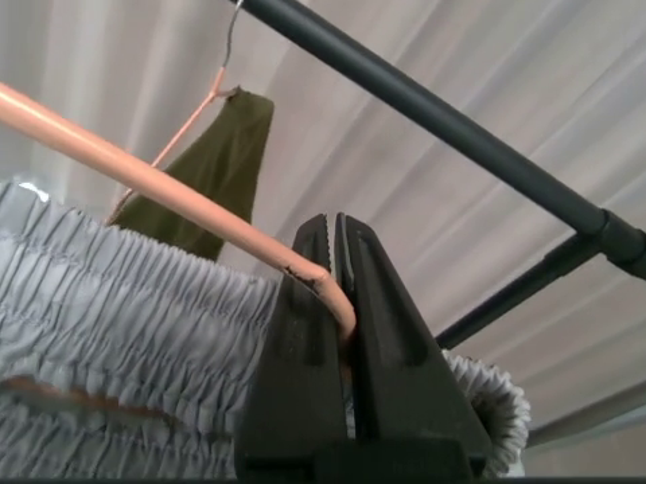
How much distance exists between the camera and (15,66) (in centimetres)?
103.5

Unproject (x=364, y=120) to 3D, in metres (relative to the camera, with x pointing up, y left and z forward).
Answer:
(0.281, -0.092, 1.009)

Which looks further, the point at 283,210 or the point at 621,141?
the point at 283,210

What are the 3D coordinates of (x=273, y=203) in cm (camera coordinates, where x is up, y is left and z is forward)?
(10.6, 13.8, 119.9)

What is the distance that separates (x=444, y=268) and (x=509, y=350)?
383mm

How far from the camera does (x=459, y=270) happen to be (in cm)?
124.5

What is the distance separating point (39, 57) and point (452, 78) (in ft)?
3.226

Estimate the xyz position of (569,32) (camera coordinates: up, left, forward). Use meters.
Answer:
(0.382, -0.448, 0.812)

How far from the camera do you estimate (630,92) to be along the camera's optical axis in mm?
860

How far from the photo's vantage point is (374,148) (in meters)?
1.050

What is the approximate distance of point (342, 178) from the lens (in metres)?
1.115

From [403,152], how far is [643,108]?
46.9cm

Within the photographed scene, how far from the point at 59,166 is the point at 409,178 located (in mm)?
999

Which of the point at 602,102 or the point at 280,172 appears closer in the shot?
the point at 602,102

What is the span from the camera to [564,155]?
3.132 feet

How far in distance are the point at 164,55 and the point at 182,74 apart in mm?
55

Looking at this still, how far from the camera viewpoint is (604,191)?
98.4 centimetres

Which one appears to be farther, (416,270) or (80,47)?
(416,270)

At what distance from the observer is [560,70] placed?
0.854 metres

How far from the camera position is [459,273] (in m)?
1.252

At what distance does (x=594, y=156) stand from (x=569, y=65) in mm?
212
